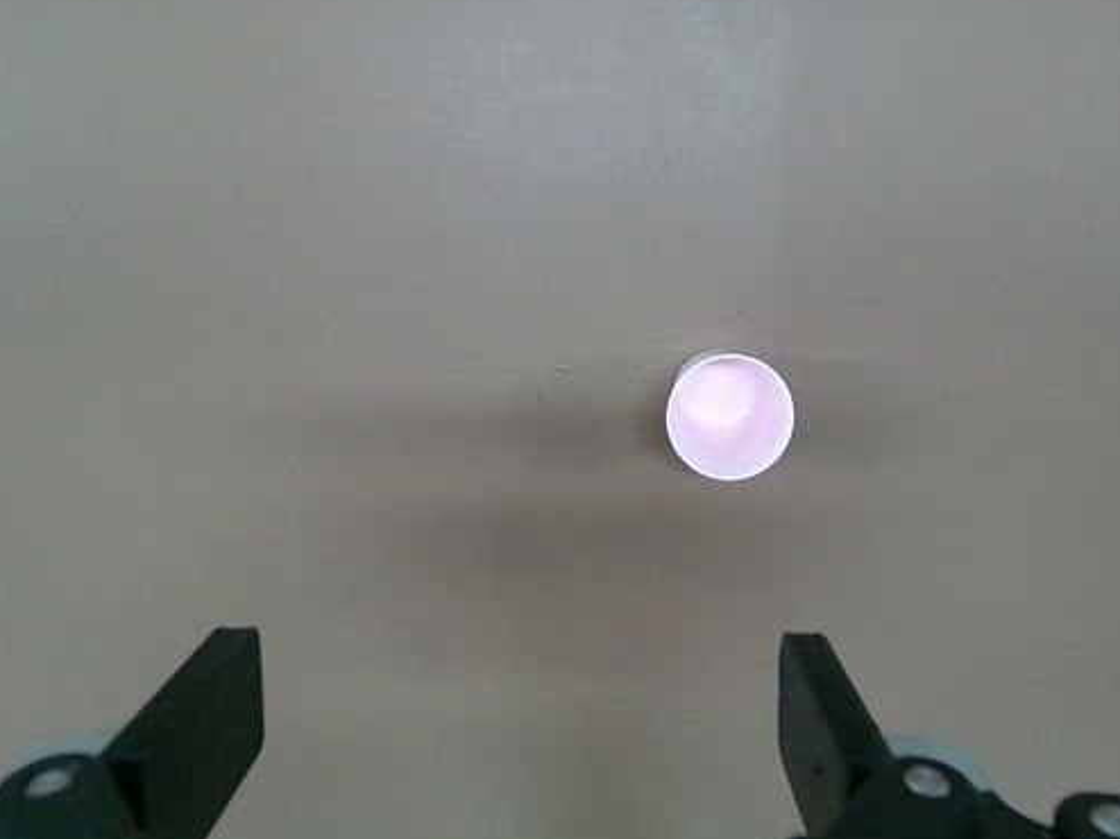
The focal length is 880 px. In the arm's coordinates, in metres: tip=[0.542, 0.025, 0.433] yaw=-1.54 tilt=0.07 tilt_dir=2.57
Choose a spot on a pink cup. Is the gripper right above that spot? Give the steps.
Pink cup: pixel (733, 411)
Going straight down, the gripper lands at: (592, 317)
Gap right in the image ~ 0.095 m
Gap up in the image ~ -0.064 m
Image right, in the arm's axes = (cos(yaw), sin(yaw)) = (cos(-1.54), sin(-1.54)) = (0.031, -1.000)
Image up, in the arm's axes = (-sin(yaw), cos(yaw)) = (1.000, 0.031)
Move = gap right * image right + gap up * image up = 0.095 * (0.031, -1.000) + (-0.064) * (1.000, 0.031) = (-0.061, -0.097) m
Goal = tip + move = (0.542, 0.025) + (-0.061, -0.097) = (0.481, -0.072) m
Distance to move = sqrt((-0.061)**2 + (-0.097)**2) = 0.115 m
Lined up (within 0.02 m)? 0.115 >= 0.02, so no
